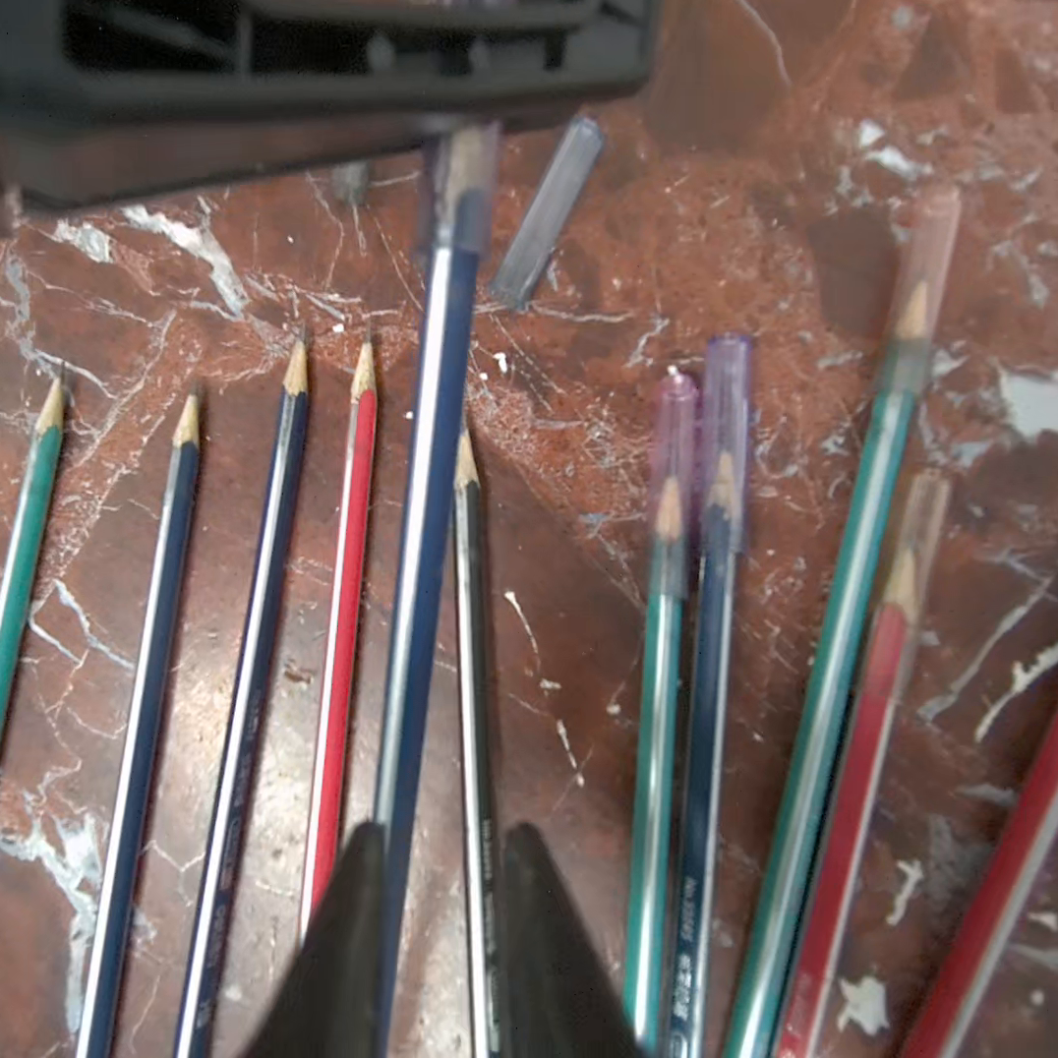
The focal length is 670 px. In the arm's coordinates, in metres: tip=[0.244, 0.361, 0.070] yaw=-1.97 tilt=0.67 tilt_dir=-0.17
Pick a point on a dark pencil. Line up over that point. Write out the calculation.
Dark pencil: at (286, 457)
Spot straight below the gripper: (489, 764)
Error right in the image ≈ -0.051 m
Error up in the image ≈ 0.066 m
Image right, in the arm's axes = (cos(yaw), sin(yaw)) = (cos(-1.97), sin(-1.97)) = (-0.389, -0.921)
Image up, in the arm's axes = (-sin(yaw), cos(yaw)) = (0.921, -0.389)
Move = error right · image right + error up · image up = -0.051 · (-0.389, -0.921) + 0.066 · (0.921, -0.389) = (0.081, 0.021) m
New position = tip + move = (0.244, 0.361) + (0.081, 0.021) = (0.325, 0.382) m
Distance to move = √(0.081² + 0.021²) = 0.084 m
Lined up before moving (within 0.02 m)? 0.084 ≥ 0.02, so no
